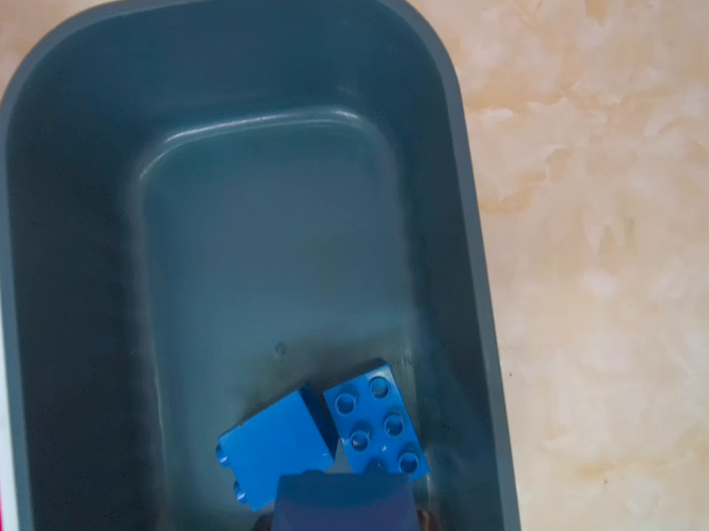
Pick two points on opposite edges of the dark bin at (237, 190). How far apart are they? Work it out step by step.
Actual span: about 16.2 cm
Opposite edges: (6, 348), (489, 299)
Span in pixels = sqrt((489 - 6)^2 + (348 - 299)^2) = 485 px
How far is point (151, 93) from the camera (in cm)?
17.2
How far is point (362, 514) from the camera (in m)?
0.085
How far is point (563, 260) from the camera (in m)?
0.196
